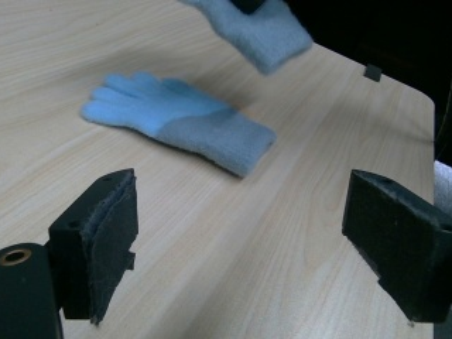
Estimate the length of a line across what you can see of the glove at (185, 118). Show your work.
Actual size ≈ 13.3 cm
Endpoints: (99, 87), (267, 149)
Apparent size = √((267 - 99)² + (149 - 87)²) = 179 px
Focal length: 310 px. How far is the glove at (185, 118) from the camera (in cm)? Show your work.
Depth = focal length · actual size / apparent size = 310 · 13.3 / 179 = 23.0 cm
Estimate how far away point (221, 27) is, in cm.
18.1
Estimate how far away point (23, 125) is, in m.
0.191
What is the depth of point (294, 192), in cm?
20.6
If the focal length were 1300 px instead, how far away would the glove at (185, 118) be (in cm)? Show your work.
Depth = focal length · actual size / apparent size = 1300 · 13.3 / 179 = 96.6 cm
